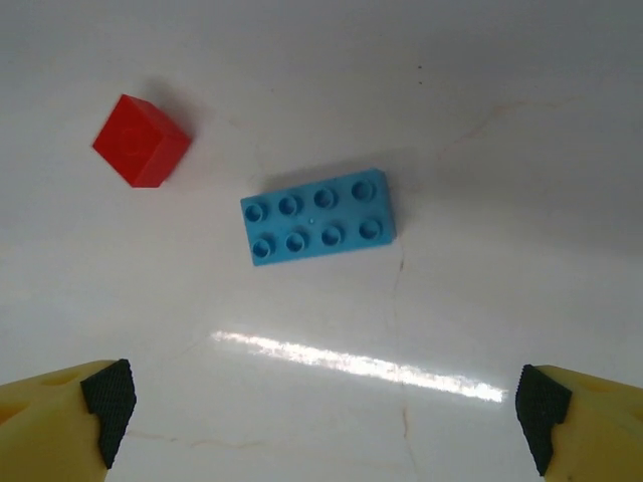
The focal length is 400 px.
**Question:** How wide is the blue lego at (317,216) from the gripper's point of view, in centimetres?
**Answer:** 3.1

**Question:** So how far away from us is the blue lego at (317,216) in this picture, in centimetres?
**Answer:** 16.8

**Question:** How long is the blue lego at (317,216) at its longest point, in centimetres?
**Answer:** 6.5

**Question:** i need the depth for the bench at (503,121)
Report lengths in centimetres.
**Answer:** 16.0

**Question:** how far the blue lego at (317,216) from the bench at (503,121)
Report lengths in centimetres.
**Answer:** 8.5

